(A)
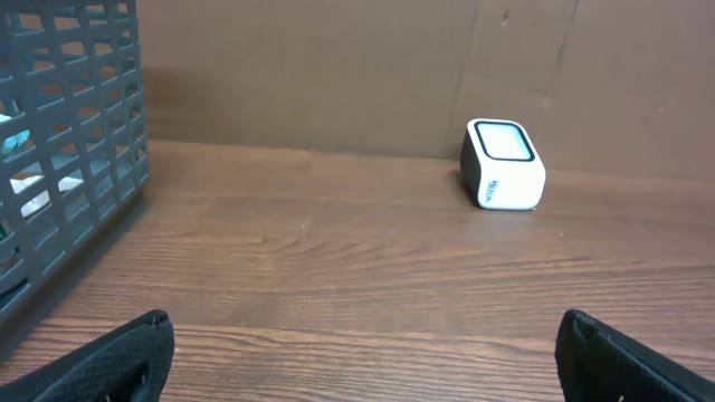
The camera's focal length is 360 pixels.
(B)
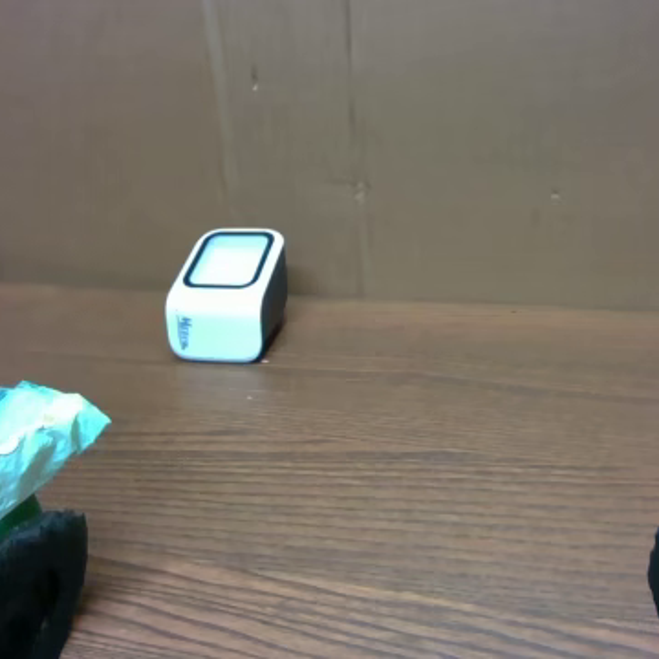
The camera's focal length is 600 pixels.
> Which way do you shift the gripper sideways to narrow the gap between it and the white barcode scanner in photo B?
left
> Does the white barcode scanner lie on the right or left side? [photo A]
right
